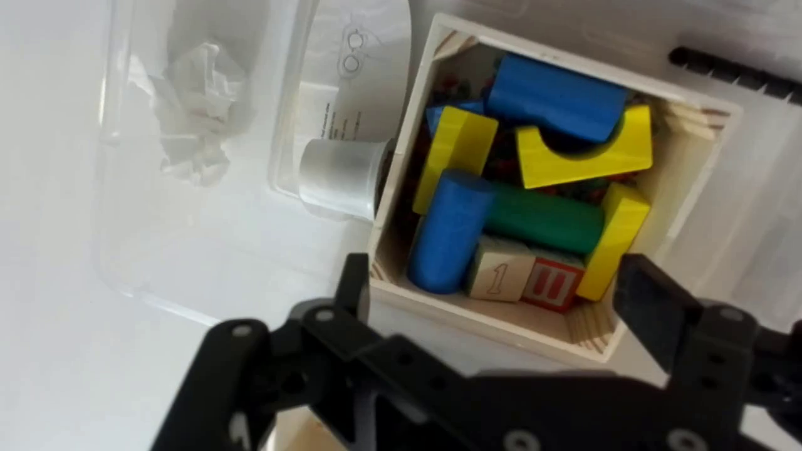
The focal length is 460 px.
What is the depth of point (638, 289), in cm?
14.6
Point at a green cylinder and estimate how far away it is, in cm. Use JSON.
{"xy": [544, 220], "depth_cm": 24.2}
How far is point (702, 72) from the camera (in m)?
0.24
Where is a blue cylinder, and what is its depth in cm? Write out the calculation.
Position in the image: (451, 233)
Edges: (427, 291), (471, 175)
Apparent span = sqrt((471 - 427)**2 + (291 - 175)**2) = 124 px
Physical span ~ 6.3 cm
Distance = focal length * physical span / apparent span = 460 * 6.3 / 124 = 23.4 cm
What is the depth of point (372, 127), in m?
0.27
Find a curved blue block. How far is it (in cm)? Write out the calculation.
Position in the image: (557, 96)
Edges: (493, 82), (619, 119)
Apparent span = sqrt((619 - 493)**2 + (119 - 82)**2) = 131 px
Physical span ~ 6.1 cm
Distance = focal length * physical span / apparent span = 460 * 6.1 / 131 = 21.4 cm
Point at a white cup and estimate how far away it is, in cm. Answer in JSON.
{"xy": [341, 177], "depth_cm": 24.3}
